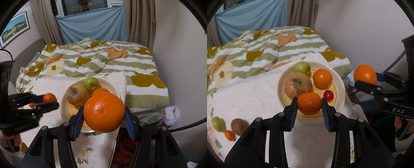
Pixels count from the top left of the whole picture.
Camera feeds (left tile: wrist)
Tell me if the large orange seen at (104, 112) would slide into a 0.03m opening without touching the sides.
No.
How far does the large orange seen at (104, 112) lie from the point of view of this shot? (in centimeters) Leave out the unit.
9.1
